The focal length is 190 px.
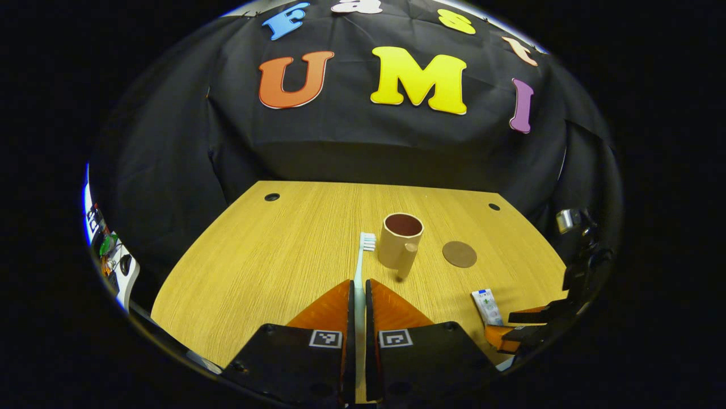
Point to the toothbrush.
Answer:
(359, 268)

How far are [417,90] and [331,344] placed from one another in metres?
0.703

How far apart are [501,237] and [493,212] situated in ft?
0.512

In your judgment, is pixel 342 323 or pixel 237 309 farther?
pixel 237 309

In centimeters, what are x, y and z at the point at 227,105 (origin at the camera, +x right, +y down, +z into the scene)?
(-53.7, -46.4, 46.0)

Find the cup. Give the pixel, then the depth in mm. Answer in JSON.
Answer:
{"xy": [400, 242], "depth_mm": 293}

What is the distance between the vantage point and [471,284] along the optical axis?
0.293 m

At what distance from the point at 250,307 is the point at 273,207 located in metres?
0.348

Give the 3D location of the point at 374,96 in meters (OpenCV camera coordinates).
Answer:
(0.043, -0.428, 0.503)

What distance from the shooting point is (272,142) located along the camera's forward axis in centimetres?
57.1

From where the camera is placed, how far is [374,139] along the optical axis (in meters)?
0.573

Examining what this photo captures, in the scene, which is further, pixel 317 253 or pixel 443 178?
pixel 443 178

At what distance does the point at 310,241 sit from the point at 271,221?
0.145 meters

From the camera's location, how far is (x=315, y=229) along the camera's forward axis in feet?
1.419

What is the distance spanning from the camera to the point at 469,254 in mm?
369

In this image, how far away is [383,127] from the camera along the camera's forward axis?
0.555m

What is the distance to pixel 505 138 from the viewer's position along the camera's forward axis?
1.636ft

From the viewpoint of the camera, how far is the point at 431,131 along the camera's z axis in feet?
1.790

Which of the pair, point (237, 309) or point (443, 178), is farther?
point (443, 178)
